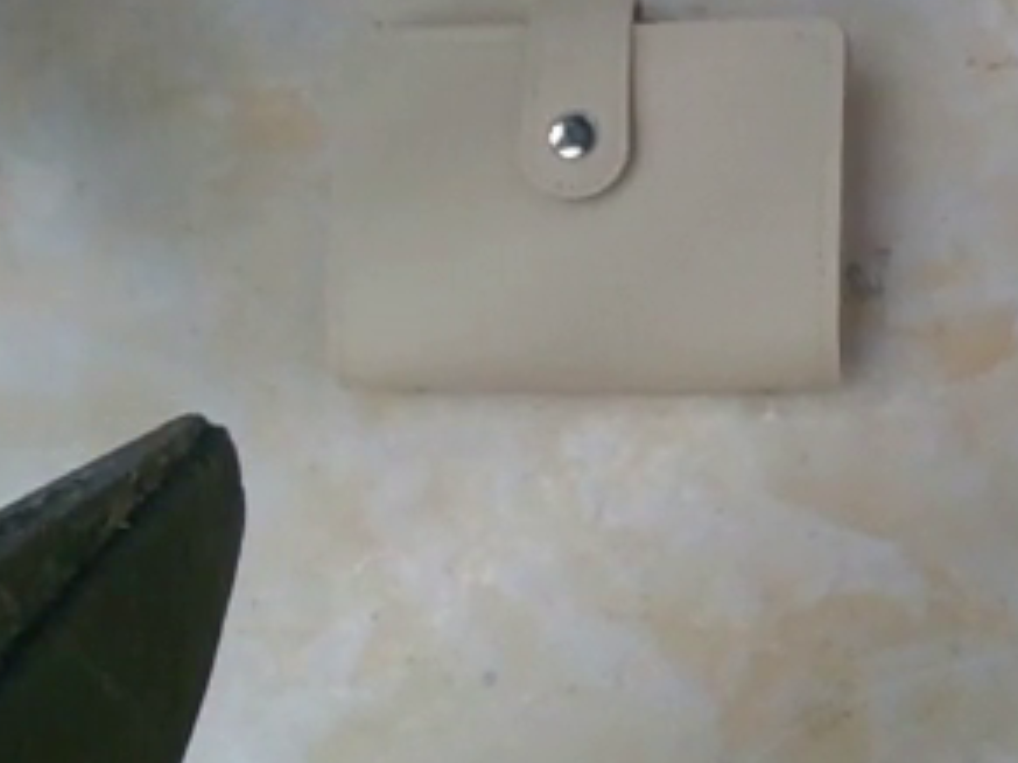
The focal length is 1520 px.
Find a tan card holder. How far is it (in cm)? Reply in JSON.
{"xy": [589, 152], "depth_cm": 30.6}
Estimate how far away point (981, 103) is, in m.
0.32
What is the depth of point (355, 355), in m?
0.31
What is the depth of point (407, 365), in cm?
31.0
